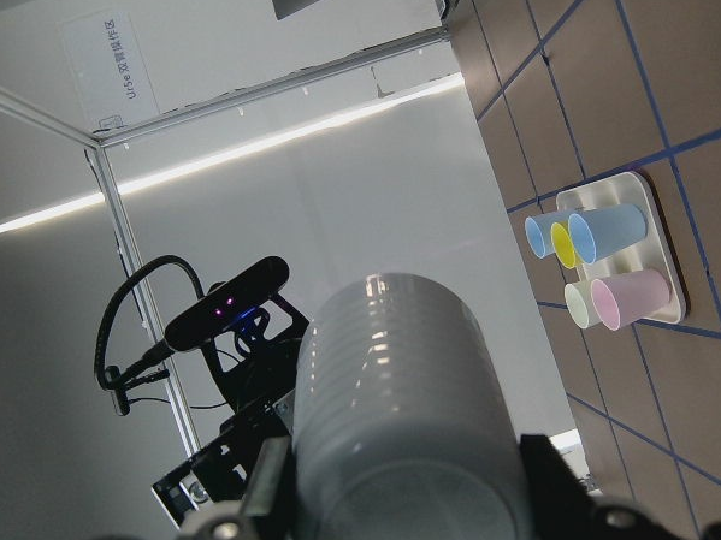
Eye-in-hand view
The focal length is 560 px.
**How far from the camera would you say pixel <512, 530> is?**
about 12.3cm

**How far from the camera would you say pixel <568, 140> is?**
about 93.0cm

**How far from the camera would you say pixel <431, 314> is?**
about 16.6cm

